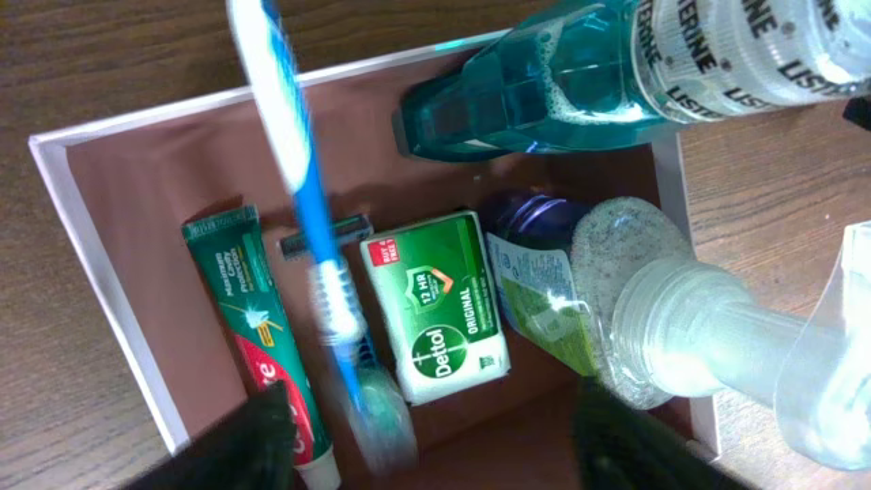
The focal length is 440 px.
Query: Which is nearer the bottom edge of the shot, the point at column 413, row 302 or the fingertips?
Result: the fingertips
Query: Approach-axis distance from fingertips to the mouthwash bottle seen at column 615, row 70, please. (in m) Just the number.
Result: 0.032
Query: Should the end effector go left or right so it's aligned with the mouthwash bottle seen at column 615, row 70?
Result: right
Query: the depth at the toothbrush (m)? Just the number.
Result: 0.209
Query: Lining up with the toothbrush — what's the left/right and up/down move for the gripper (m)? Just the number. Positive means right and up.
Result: -0.027, -0.093
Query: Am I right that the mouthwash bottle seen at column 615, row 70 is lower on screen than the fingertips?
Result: no
